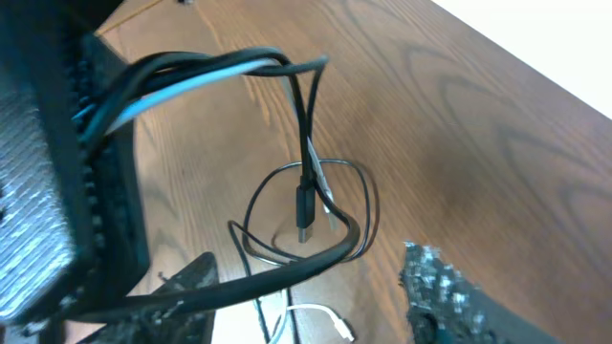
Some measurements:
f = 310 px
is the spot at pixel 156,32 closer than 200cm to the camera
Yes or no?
yes
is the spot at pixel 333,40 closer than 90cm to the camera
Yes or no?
yes
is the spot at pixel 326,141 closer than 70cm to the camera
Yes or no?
yes
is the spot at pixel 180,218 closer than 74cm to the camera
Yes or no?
yes
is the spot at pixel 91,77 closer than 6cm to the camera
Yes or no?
no
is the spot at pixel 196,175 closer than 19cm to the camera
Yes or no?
no
